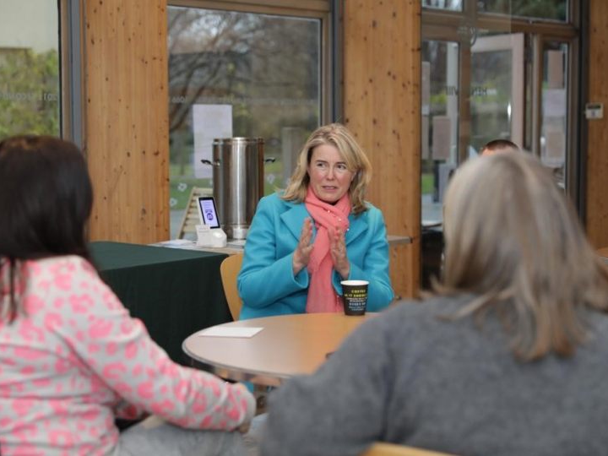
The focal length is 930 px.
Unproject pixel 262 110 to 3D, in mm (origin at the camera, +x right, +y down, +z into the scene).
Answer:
(-306, -862, 6778)

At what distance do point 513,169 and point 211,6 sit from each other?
17.3 ft

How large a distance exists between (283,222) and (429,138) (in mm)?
4029

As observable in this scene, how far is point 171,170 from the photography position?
6.26 metres

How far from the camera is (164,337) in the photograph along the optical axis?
4.15 metres

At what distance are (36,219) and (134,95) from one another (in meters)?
3.90

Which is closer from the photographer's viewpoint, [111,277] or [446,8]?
[111,277]

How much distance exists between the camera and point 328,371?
1469 mm

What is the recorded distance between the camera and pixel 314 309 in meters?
3.46

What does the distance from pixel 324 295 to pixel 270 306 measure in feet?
0.68

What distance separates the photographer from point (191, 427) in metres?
1.98

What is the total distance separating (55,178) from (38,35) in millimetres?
3931

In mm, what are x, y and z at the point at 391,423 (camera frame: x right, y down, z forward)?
(141, 316, 1500)

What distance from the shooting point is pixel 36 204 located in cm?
180

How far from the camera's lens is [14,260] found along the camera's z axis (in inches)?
71.1

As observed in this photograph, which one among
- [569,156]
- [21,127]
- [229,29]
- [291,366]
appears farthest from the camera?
[569,156]

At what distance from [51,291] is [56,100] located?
157 inches

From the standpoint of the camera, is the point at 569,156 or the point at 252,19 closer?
the point at 252,19

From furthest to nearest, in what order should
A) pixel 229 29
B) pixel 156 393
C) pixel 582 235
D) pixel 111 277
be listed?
pixel 229 29
pixel 111 277
pixel 156 393
pixel 582 235

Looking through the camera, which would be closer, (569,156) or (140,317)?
(140,317)

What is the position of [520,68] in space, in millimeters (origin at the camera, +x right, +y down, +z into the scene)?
(1976, -1452, 8477)

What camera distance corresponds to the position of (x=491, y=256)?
1450mm

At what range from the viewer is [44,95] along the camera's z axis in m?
5.50
